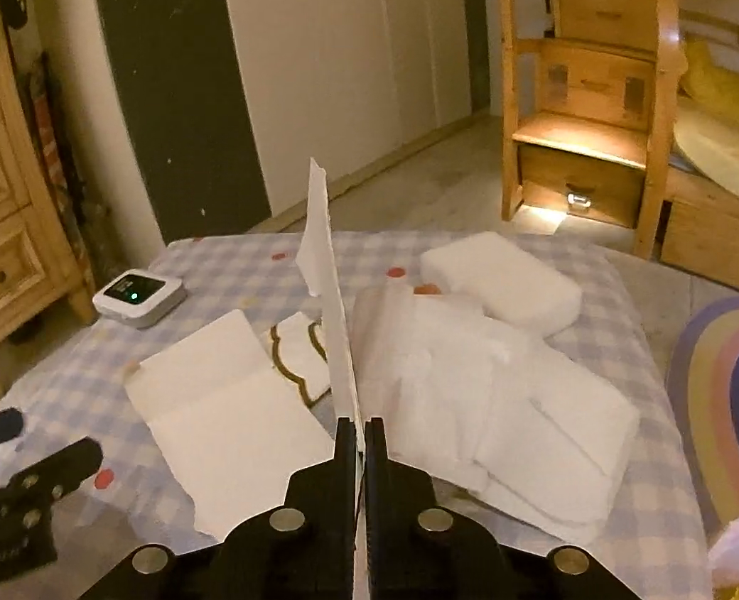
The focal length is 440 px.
[request] How much distance separates the camera from the spot at (589,231)?
[reply] 123.0 centimeters
[request] How much distance separates the camera from the foam block at (499,284)?
[reply] 27.4 centimeters
[request] How much distance separates the camera from the spot at (259,30)?
[reply] 108.3 centimeters
